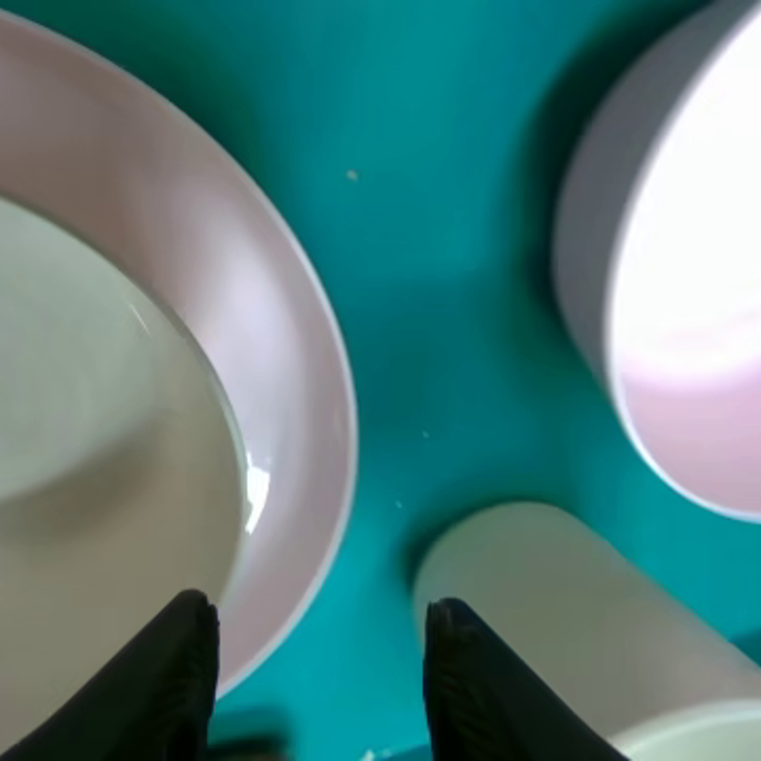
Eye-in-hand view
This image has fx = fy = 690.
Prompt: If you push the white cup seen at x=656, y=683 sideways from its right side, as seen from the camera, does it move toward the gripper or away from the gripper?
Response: toward the gripper

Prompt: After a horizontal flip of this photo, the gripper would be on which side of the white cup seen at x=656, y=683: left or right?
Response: right

